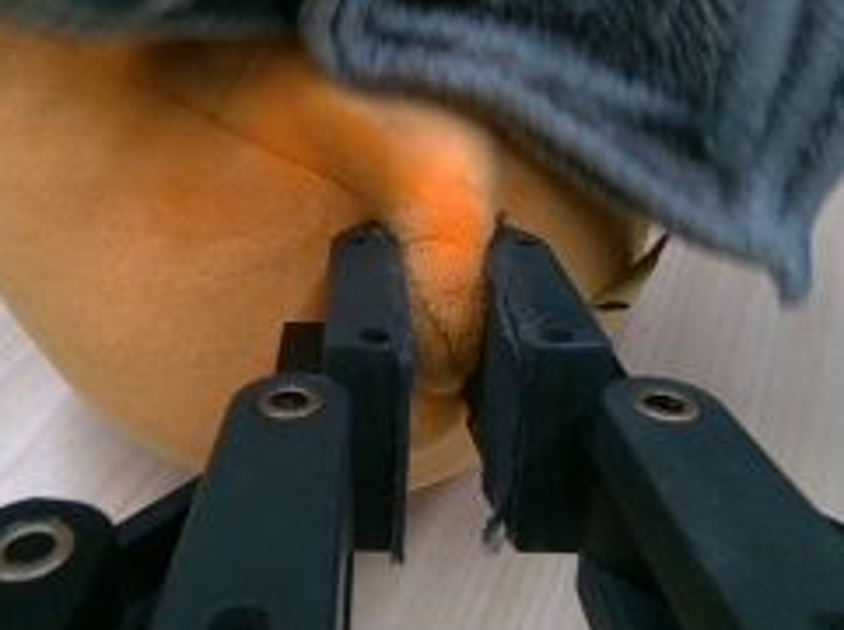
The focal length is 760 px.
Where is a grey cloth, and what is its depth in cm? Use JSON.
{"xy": [607, 22], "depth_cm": 10.6}
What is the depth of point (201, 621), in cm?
4.8
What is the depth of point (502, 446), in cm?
8.2
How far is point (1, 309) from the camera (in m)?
0.196
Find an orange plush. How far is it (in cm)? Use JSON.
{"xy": [155, 197], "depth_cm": 11.0}
